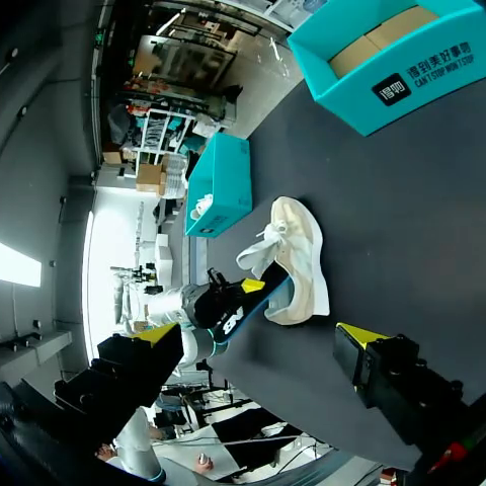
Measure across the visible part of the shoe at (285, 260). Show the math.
Actual size ≈ 16.0 cm
Edges: (239, 265), (319, 257)
Apparent size = √((319 - 239)² + (265 - 257)²) = 80 px
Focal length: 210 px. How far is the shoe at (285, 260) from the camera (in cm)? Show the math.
Depth = focal length · actual size / apparent size = 210 · 16.0 / 80 = 42.0 cm
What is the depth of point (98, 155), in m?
3.601
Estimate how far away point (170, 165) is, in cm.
273.2
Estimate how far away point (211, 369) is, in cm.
188.5
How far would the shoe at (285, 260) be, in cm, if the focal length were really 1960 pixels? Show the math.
Depth = focal length · actual size / apparent size = 1960 · 16.0 / 80 = 392.0 cm
